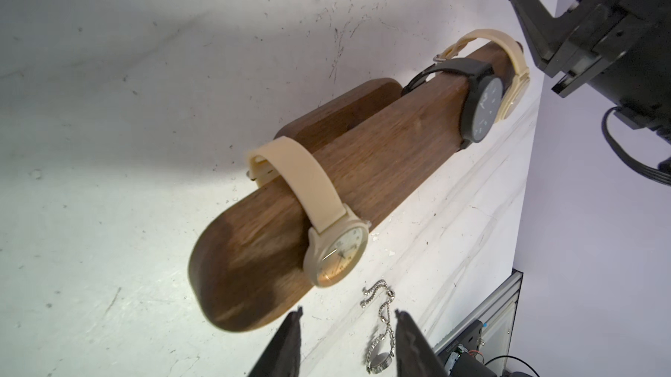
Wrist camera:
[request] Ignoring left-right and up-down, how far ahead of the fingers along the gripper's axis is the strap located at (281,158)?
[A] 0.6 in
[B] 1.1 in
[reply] B
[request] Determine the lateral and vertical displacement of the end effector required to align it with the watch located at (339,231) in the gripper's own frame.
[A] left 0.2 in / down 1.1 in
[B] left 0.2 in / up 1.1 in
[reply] B
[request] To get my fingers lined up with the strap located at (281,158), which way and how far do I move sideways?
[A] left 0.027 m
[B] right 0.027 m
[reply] A
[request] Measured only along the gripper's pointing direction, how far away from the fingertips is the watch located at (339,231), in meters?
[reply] 0.017 m
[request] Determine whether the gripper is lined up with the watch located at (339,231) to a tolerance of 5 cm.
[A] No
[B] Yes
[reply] B
